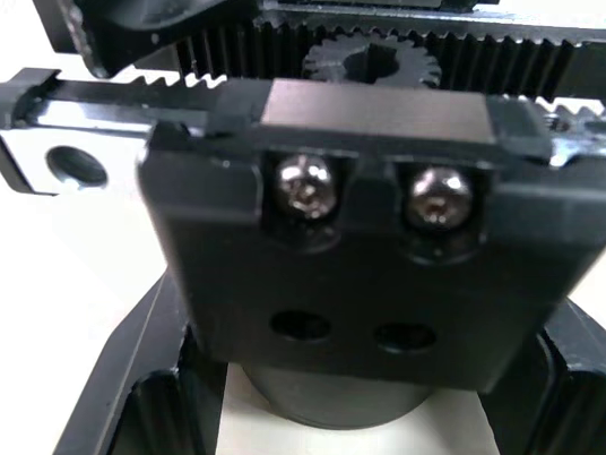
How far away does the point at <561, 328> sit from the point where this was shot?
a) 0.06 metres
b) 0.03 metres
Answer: a
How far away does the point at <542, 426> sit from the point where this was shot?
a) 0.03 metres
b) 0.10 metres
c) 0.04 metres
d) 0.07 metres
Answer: d
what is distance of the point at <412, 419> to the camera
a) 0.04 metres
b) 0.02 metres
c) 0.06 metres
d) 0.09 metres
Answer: d
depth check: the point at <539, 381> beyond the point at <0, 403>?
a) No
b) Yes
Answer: a
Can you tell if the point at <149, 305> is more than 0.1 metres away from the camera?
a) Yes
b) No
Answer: b
